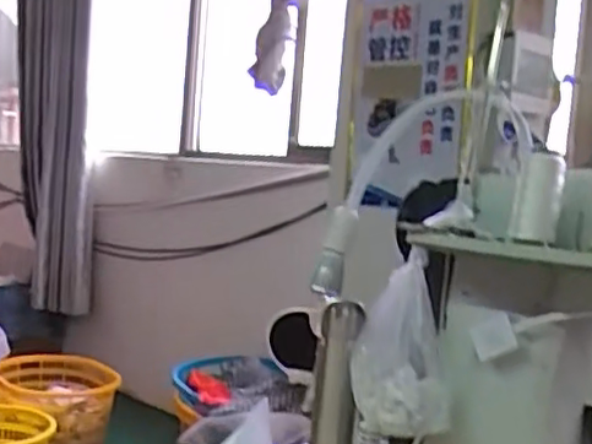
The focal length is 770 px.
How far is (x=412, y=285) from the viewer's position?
36.50 inches

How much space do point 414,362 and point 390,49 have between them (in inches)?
55.30

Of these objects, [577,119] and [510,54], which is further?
[577,119]

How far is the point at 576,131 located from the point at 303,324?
1.173 meters

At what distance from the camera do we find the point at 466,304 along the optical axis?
3.154 feet

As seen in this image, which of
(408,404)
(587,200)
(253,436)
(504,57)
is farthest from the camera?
(504,57)

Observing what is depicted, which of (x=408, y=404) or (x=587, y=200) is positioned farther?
(x=408, y=404)

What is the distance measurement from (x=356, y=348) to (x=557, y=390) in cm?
25.2

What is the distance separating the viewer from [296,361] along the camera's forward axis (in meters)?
2.438

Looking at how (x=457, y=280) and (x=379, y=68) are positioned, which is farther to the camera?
(x=379, y=68)

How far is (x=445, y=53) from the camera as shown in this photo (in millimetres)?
2014

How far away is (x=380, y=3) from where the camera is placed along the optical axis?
2103 mm

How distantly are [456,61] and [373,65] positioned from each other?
0.244 meters

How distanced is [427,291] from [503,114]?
262mm

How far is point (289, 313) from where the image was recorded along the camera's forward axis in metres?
2.402

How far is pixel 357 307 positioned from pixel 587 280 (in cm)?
31.7

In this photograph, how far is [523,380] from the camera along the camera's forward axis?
912mm

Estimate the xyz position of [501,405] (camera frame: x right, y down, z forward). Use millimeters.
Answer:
(246, 219, 921)

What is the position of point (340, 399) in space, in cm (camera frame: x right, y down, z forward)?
(6.1, 24.3, 105.7)

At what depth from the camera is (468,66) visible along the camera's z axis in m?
2.061

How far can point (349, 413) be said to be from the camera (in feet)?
3.418

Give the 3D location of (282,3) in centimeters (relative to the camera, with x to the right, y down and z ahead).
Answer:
(-4.9, -79.8, 281.1)

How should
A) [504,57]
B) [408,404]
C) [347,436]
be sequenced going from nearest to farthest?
1. [408,404]
2. [347,436]
3. [504,57]
